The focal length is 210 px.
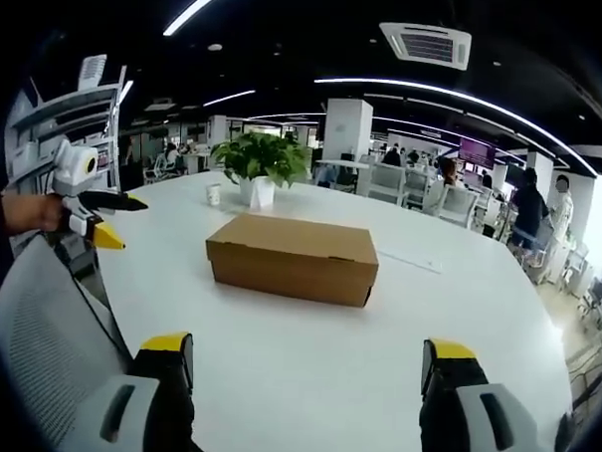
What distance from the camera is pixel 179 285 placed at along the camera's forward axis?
35.6cm

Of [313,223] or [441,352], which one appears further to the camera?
[313,223]

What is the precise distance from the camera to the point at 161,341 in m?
0.075

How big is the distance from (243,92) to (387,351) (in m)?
6.150

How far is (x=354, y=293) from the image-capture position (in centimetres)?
33.2

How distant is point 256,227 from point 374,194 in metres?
2.380

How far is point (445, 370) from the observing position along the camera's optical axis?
5.6 cm

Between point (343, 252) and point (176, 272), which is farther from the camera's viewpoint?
point (176, 272)

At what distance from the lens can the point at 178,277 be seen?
1.246ft

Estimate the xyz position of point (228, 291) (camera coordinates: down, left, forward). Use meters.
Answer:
(0.120, 0.136, 0.361)

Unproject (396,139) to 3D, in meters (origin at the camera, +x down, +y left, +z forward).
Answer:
(-2.893, -3.099, 6.002)

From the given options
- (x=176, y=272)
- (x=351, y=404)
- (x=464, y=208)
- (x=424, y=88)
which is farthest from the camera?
(x=424, y=88)

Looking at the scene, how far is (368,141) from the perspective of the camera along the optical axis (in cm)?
566.8

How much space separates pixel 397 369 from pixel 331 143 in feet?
19.636

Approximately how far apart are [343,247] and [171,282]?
34.7 cm

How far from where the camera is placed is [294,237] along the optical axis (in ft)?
1.244

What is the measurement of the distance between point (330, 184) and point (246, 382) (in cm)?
473.3

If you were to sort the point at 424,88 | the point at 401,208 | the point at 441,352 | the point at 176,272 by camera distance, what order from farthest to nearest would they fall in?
the point at 424,88
the point at 401,208
the point at 176,272
the point at 441,352

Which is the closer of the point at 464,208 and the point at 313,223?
the point at 313,223

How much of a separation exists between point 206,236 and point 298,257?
0.360 metres

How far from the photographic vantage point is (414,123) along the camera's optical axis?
17.399 ft

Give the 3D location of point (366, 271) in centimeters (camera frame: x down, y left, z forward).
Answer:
(7.0, -10.2, 31.1)

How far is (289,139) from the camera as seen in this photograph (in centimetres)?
77.1
